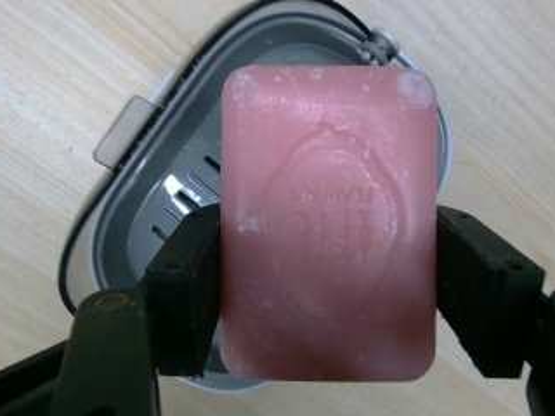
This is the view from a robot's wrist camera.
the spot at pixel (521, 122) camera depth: 16.2 cm
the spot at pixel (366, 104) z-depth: 8.0 cm
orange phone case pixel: No orange phone case in this image
